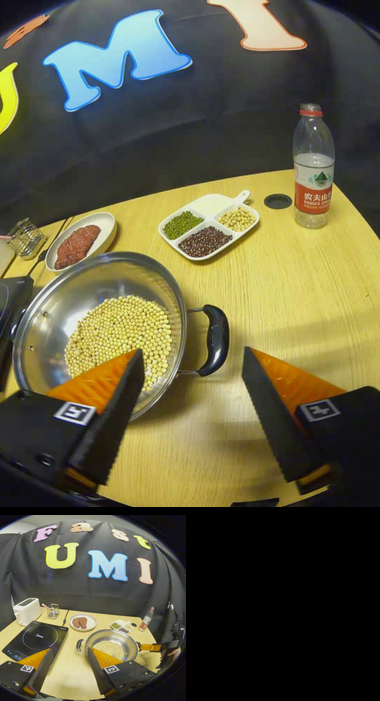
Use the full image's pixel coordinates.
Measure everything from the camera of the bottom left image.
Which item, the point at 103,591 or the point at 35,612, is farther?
the point at 103,591

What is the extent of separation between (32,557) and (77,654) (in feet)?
3.426

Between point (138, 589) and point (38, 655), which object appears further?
point (138, 589)

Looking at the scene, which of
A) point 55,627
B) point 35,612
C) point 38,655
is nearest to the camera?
point 38,655

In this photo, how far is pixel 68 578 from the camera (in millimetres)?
696

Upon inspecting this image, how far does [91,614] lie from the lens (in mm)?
797

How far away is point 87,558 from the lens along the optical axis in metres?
0.625

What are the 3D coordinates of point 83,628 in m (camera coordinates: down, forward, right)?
(0.159, 0.553, -0.065)

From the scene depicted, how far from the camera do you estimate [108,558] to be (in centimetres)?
63.6

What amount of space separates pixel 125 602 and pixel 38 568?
3.192ft

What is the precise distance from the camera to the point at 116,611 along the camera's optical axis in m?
0.861

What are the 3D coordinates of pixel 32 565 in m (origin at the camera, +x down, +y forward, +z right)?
(-0.531, 0.577, -0.579)

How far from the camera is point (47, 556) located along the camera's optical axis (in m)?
0.561

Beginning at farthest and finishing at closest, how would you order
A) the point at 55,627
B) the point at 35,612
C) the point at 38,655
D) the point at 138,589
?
the point at 138,589, the point at 35,612, the point at 55,627, the point at 38,655

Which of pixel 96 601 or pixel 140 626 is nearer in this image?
pixel 140 626

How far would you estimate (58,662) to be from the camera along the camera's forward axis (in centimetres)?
28.7

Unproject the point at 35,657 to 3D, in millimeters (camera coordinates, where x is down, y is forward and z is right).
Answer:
(89, 82, -82)

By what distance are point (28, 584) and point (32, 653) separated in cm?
81.2

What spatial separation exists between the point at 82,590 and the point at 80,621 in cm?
33.5

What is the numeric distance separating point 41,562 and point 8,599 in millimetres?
630

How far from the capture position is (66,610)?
796 millimetres

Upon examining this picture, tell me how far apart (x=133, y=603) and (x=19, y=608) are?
1034 mm

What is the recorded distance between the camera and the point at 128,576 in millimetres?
715
